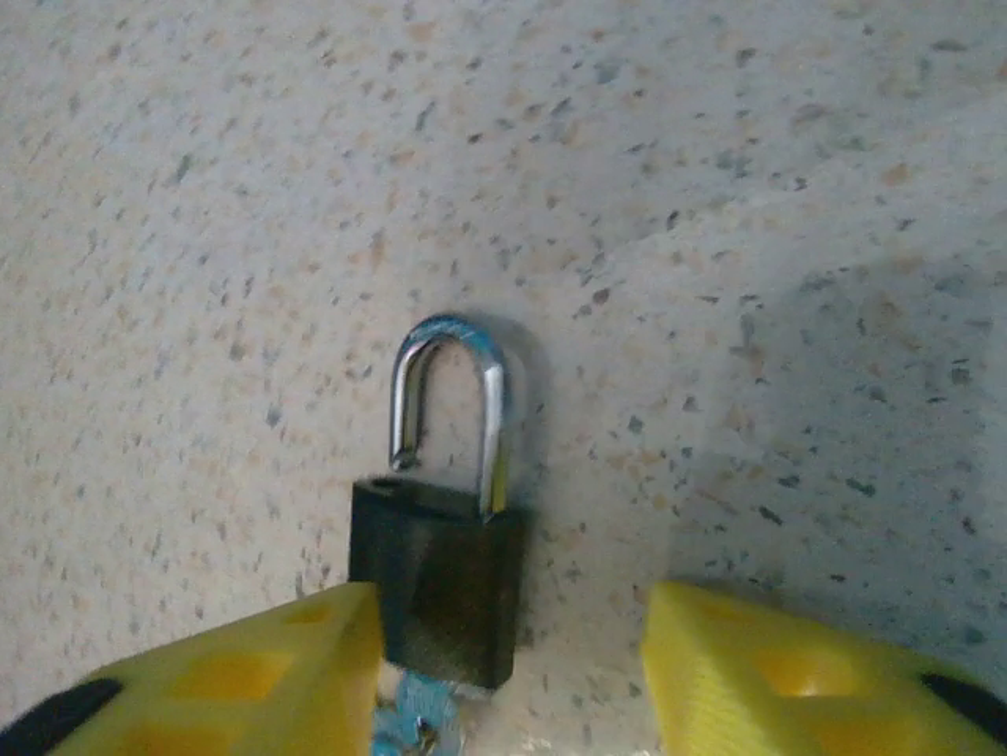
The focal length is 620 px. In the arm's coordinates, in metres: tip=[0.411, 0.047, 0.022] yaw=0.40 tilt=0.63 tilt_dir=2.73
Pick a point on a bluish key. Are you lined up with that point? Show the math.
Bluish key: pixel (413, 717)
Going straight down, the gripper lands at: (525, 604)
Offset right in the image ≈ -0.025 m
Offset up in the image ≈ -0.025 m
Image right, in the arm's axes = (cos(yaw), sin(yaw)) = (cos(0.40), sin(0.40)) = (0.921, 0.389)
Image up, in the arm's axes = (-sin(yaw), cos(yaw)) = (-0.389, 0.921)
Move = offset right × image right + offset up × image up = -0.025 × (0.921, 0.389) + (-0.025) × (-0.389, 0.921) = (-0.013, -0.033) m
Goal = tip + move = (0.411, 0.047) + (-0.013, -0.033) = (0.398, 0.014) m
Distance to move = √((-0.013)² + (-0.033)²) = 0.035 m
Lined up (within 0.02 m)? 0.035 ≥ 0.02, so no
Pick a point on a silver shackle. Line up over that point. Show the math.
Silver shackle: pixel (457, 402)
Going straight down, the gripper lands at: (525, 604)
Offset right in the image ≈ -0.016 m
Offset up in the image ≈ 0.032 m
Image right, in the arm's axes = (cos(yaw), sin(yaw)) = (cos(0.40), sin(0.40)) = (0.921, 0.389)
Image up, in the arm's axes = (-sin(yaw), cos(yaw)) = (-0.389, 0.921)
Move = offset right × image right + offset up × image up = -0.016 × (0.921, 0.389) + 0.032 × (-0.389, 0.921) = (-0.027, 0.023) m
Goal = tip + move = (0.411, 0.047) + (-0.027, 0.023) = (0.384, 0.070) m
Distance to move = √((-0.027)² + 0.023²) = 0.035 m
Already lined up (within 0.02 m)? 0.035 ≥ 0.02, so no
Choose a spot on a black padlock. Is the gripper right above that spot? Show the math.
Black padlock: pixel (441, 575)
Going straight down, the gripper lands at: (525, 604)
Offset right in the image ≈ -0.012 m
Offset up in the image ≈ 0.005 m
Image right, in the arm's axes = (cos(yaw), sin(yaw)) = (cos(0.40), sin(0.40)) = (0.921, 0.389)
Image up, in the arm's axes = (-sin(yaw), cos(yaw)) = (-0.389, 0.921)
Move = offset right × image right + offset up × image up = -0.012 × (0.921, 0.389) + 0.005 × (-0.389, 0.921) = (-0.013, 0.000) m
Goal = tip + move = (0.411, 0.047) + (-0.013, 0.000) = (0.398, 0.047) m
Distance to move = √((-0.013)² + 0.000²) = 0.013 m
Lined up (within 0.02 m)? 0.013 < 0.02, so yes
